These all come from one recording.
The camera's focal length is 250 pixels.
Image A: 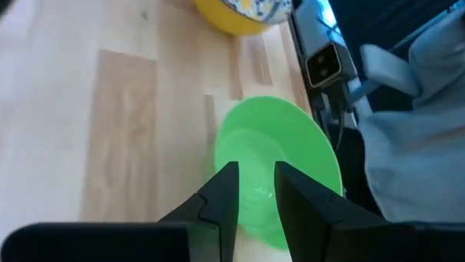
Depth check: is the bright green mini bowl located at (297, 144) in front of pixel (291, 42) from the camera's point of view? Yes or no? Yes
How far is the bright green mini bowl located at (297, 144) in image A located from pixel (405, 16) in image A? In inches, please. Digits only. 89
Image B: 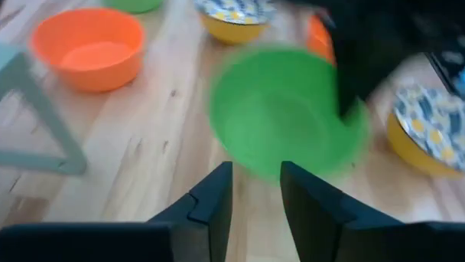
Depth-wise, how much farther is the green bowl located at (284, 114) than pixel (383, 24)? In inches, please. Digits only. 3
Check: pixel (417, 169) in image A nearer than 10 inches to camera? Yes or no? No
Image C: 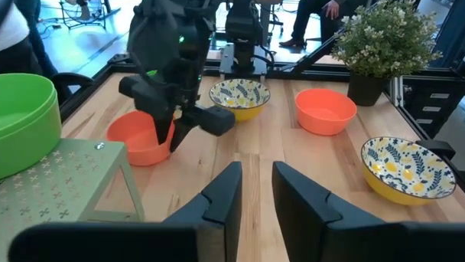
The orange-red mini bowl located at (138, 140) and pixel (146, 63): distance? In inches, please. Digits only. 9
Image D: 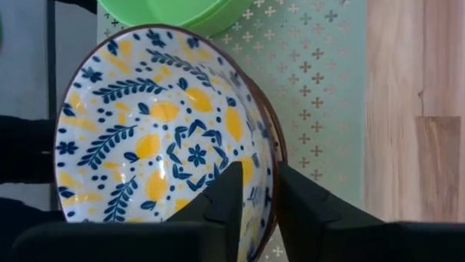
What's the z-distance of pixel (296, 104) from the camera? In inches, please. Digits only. 12
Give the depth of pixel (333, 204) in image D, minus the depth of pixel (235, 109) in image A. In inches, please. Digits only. -5
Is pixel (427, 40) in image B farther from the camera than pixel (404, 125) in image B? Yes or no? No
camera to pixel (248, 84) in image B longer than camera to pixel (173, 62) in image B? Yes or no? No
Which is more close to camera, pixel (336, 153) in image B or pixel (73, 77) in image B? pixel (336, 153) in image B
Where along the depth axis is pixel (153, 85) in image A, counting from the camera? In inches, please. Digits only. 8
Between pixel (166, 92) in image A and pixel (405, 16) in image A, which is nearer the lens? pixel (166, 92) in image A
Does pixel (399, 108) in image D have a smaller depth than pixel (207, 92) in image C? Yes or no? Yes
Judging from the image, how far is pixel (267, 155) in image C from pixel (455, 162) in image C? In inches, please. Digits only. 74
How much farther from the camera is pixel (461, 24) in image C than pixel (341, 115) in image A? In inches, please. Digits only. 77
